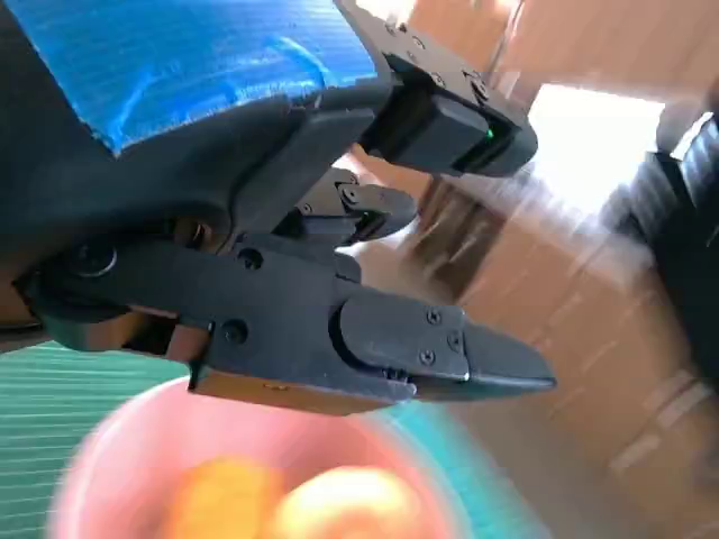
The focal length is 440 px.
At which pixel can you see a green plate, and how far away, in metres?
The camera can't see the green plate from here.
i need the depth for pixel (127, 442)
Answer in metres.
0.226 metres
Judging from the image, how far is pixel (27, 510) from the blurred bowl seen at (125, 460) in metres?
0.087 metres
